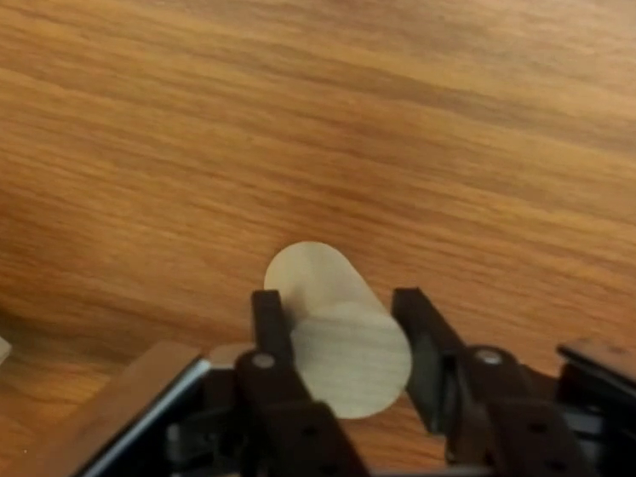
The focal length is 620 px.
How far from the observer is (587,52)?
0.666ft

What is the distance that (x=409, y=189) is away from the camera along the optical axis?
0.690 feet

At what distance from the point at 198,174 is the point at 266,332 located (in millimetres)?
87

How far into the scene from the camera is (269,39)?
20.2cm

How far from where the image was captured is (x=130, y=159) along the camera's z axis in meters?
0.208

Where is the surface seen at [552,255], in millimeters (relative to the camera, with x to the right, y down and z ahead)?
(75, 6, 214)

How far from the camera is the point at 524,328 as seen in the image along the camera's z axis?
219 mm

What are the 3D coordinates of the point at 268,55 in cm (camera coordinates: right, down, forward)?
(-1.6, -5.9, 20.3)

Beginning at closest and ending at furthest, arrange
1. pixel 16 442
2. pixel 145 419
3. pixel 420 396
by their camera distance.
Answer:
pixel 145 419 → pixel 420 396 → pixel 16 442

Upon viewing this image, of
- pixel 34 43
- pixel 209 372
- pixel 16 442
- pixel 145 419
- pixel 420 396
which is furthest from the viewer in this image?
pixel 16 442

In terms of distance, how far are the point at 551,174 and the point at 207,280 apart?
0.385 feet

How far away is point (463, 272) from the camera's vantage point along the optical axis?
21.5 cm

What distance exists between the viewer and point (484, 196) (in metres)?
0.211

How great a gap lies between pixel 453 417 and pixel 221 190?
0.368 ft

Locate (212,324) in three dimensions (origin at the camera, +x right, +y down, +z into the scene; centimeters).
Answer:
(-3.8, 3.1, 22.0)

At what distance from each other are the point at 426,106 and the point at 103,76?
0.106m

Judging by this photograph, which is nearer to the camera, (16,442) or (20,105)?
(20,105)

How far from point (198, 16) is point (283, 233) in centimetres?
7.6

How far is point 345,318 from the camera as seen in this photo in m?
0.153

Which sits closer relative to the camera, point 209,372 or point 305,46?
point 209,372

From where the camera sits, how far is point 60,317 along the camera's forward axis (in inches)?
8.69

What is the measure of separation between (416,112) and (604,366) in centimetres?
10.5

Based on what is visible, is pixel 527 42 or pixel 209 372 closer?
pixel 209 372
